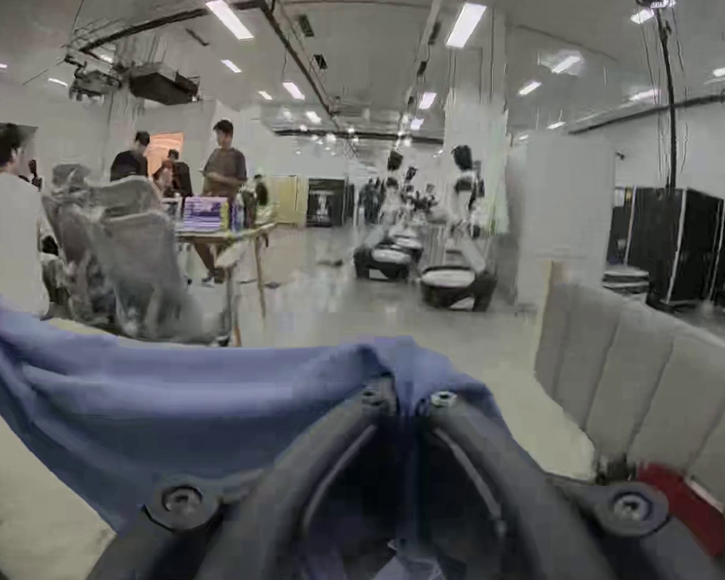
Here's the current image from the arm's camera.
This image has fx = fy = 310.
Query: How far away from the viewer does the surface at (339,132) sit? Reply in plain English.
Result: Somewhere near 6.39 m.
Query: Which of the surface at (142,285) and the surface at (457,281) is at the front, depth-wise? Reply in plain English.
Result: The surface at (142,285) is in front.
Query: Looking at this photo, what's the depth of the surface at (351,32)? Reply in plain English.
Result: Looks like 4.68 m.
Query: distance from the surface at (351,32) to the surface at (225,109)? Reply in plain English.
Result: The distance is about 3.17 m.
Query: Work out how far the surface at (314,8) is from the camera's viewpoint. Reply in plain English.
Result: About 4.03 m.
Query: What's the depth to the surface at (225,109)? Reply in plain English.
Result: The camera is 5.66 m from the surface at (225,109).
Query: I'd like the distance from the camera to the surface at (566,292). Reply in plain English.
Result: The camera is 0.72 m from the surface at (566,292).
